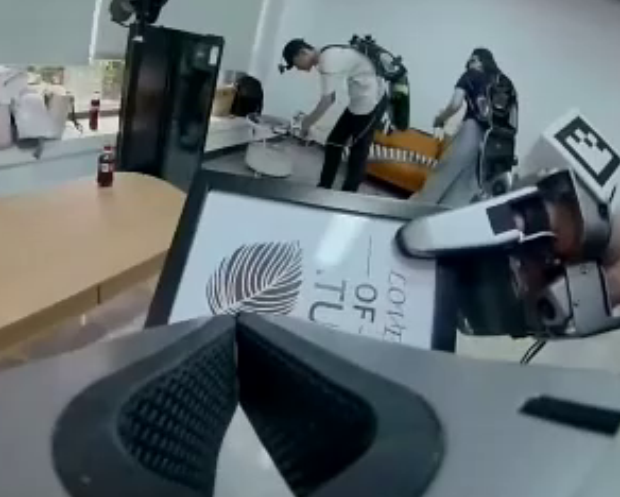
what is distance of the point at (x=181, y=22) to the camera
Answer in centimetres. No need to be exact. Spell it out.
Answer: One hundred seventy-two centimetres
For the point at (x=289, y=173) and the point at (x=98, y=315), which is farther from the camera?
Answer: The point at (x=289, y=173)
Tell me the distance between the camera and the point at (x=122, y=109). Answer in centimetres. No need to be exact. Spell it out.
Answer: One hundred twenty-eight centimetres
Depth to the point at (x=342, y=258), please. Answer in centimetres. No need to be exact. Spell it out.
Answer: Twenty-two centimetres
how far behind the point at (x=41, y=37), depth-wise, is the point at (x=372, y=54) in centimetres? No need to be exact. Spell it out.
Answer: Ninety-five centimetres
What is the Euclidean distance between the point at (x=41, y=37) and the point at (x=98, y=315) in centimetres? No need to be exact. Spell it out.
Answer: One hundred forty centimetres
